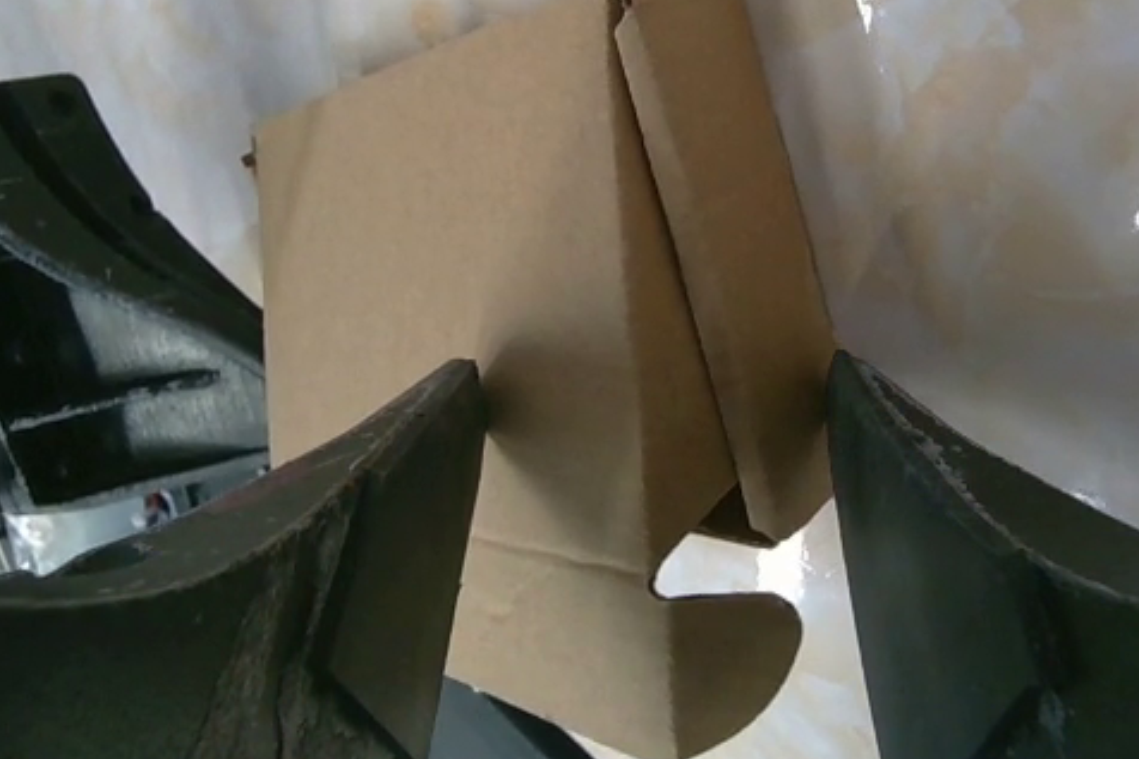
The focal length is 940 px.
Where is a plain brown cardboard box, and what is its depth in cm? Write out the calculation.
Location: (553, 197)
Opposite edges: (464, 40), (643, 758)
Size in pixels = √((643 - 464)² + (758 - 40)²) = 740 px
Physical size ≈ 11.1 cm
Depth = focal length × physical size / size in pixels = 940 × 11.1 / 740 = 14.1 cm
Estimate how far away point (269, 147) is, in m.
0.205
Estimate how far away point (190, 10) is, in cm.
28.9
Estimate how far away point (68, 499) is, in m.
0.217
